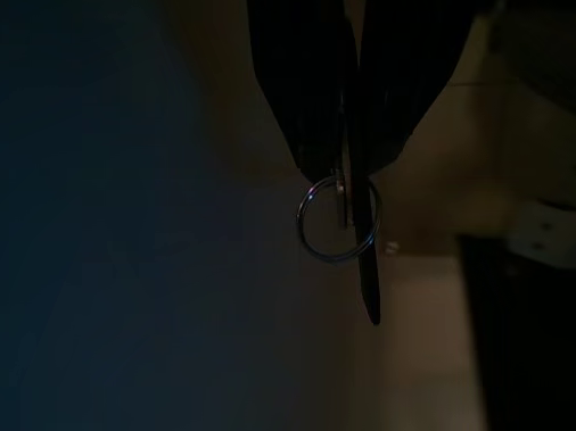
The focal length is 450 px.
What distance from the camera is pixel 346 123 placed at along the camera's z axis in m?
0.080

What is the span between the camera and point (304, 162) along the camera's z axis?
0.091 metres

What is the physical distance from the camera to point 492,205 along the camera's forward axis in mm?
827

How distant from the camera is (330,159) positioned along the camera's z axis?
0.088m

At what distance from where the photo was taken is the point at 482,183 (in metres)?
0.825

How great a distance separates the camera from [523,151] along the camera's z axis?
2.566 feet
